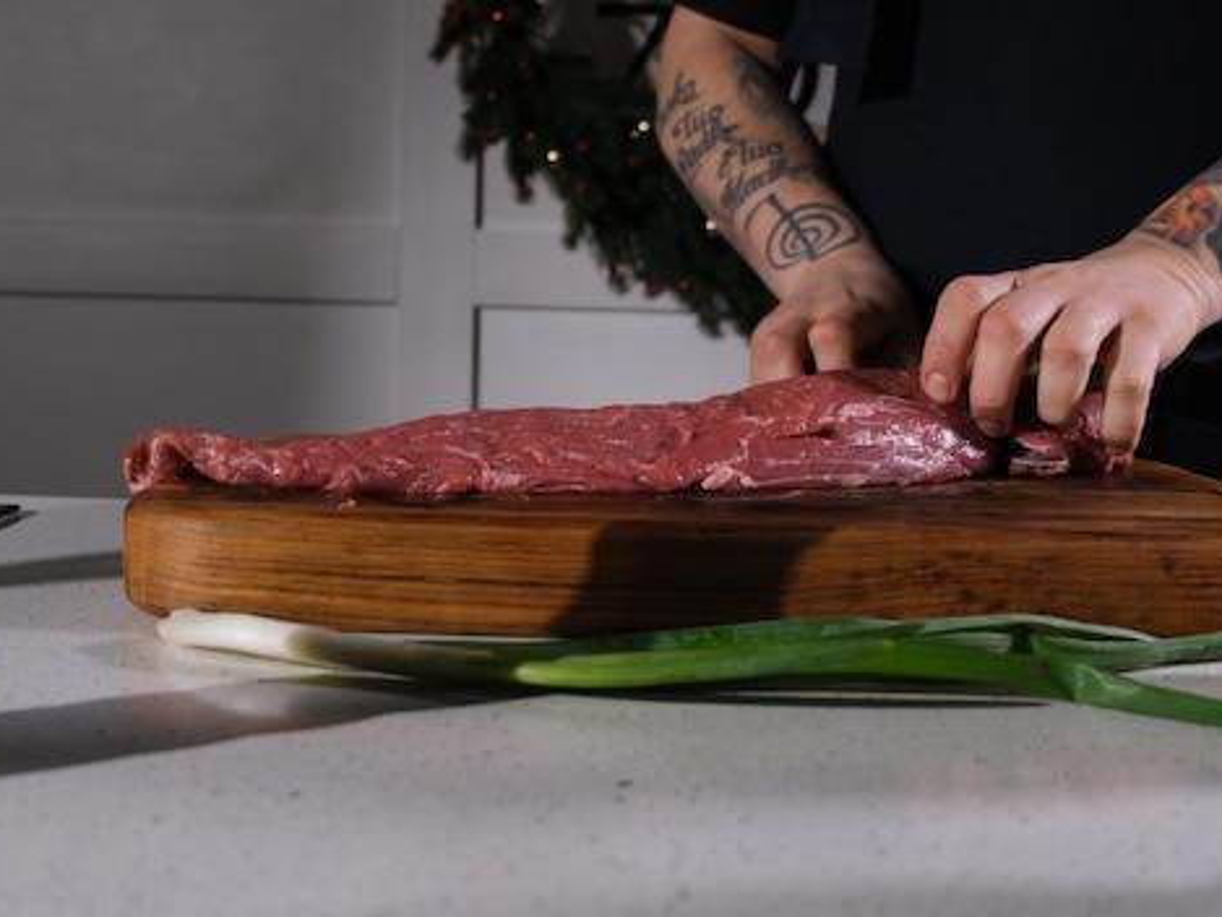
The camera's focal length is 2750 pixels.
Q: If I drew a straight line from the green onion @ [795, 663] to the raw beef meat @ [618, 449], how long would it be?
(A) 0.52 m
(B) 0.30 m
A: (B)
Q: How far does the camera sit from the point at [743, 82]?
(A) 5.80 m
(B) 3.79 m
(C) 2.47 m
(D) 1.62 m
A: (D)
Q: how far between the wooden cutting board @ [696, 556] and the point at [579, 449]
(A) 0.10 m
(B) 0.15 m
A: (B)
Q: Looking at this photo, what's the depth of the point at [1150, 600]?
(A) 1.72 m
(B) 1.03 m
A: (B)
Q: Please give distance of the point at [743, 82] from the point at [1150, 600].
(A) 0.66 m
(B) 1.19 m
A: (A)
Q: How far is the wooden cutting board @ [696, 556] from me, looking through this camera?
(A) 1.95 m
(B) 1.01 m
A: (B)
